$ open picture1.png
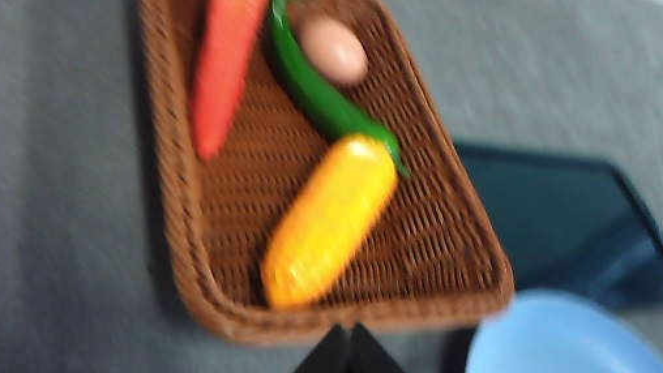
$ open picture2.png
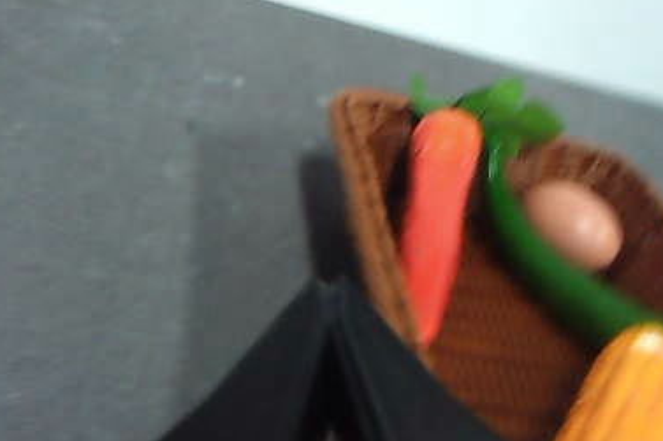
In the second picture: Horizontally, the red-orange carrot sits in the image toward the right.
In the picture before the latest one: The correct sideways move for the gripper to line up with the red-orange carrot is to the left.
